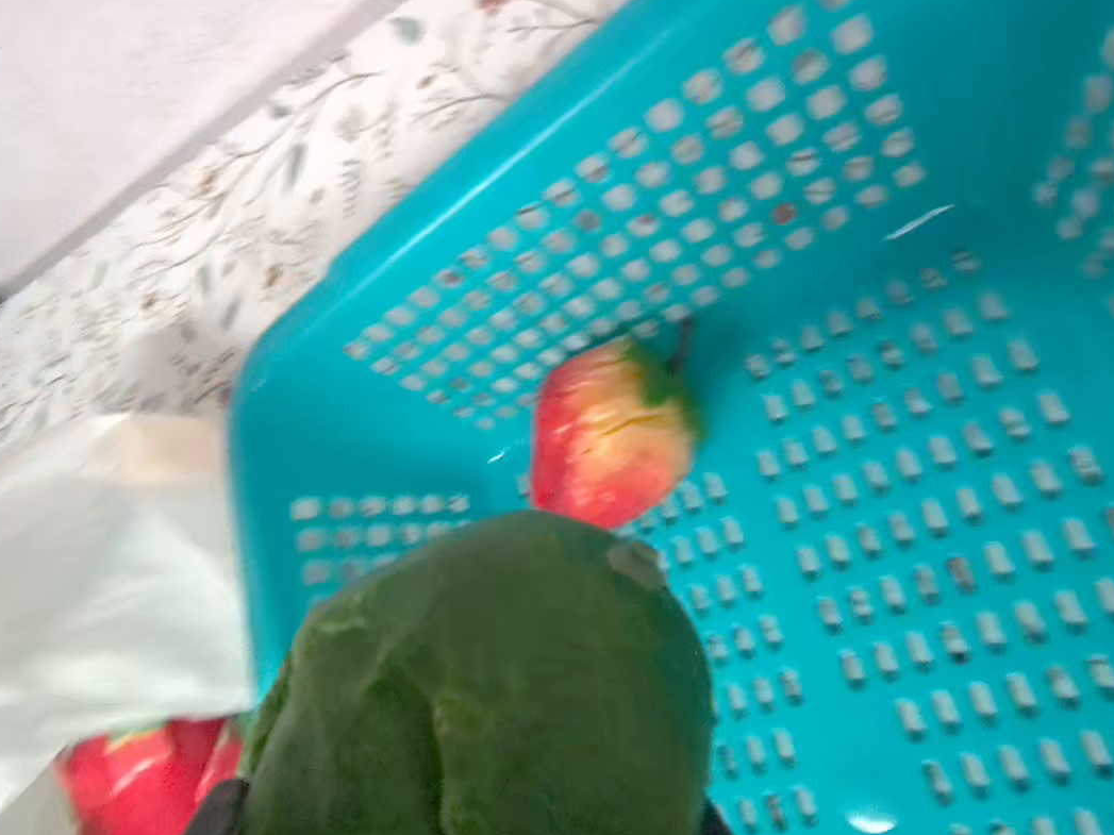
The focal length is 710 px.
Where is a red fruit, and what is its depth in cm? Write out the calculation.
Position in the image: (614, 422)
Edges: (538, 409), (694, 456)
Size in the image = √((694 - 538)² + (456 - 409)²) = 163 px
True size ≈ 5.1 cm
Depth = focal length · true size / size in the image = 710 · 5.1 / 163 = 22.2 cm
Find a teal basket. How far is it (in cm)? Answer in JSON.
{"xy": [1026, 134], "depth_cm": 18.0}
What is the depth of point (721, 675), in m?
0.233
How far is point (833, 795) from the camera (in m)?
0.209
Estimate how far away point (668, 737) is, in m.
0.079
